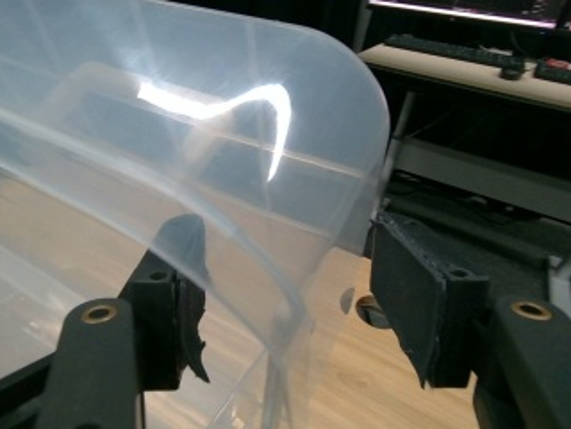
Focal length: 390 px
The desk @ (x=504, y=84) or the spot at pixel (x=138, y=354), farther from camera?
=> desk @ (x=504, y=84)
